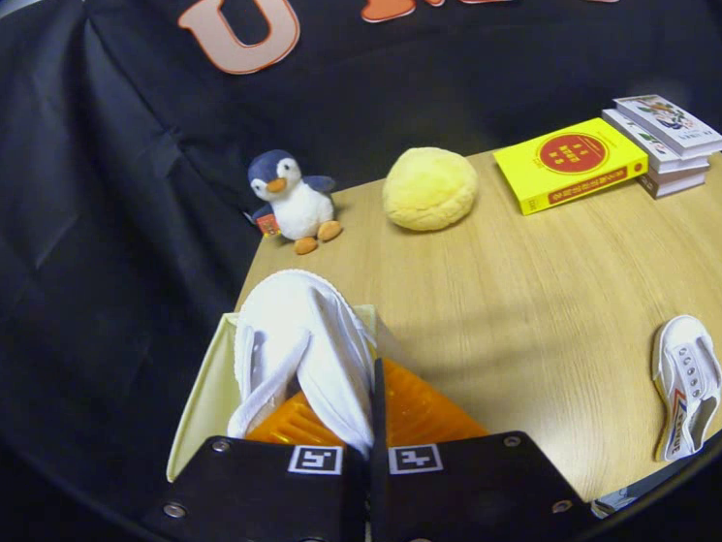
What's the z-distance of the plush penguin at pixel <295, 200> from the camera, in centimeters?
57.5
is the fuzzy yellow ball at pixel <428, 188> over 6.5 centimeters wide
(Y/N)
Y.
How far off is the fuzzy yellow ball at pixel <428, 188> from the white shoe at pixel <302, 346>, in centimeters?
40.1
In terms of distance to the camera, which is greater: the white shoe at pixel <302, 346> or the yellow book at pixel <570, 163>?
yellow book
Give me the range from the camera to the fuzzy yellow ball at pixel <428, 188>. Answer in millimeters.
479
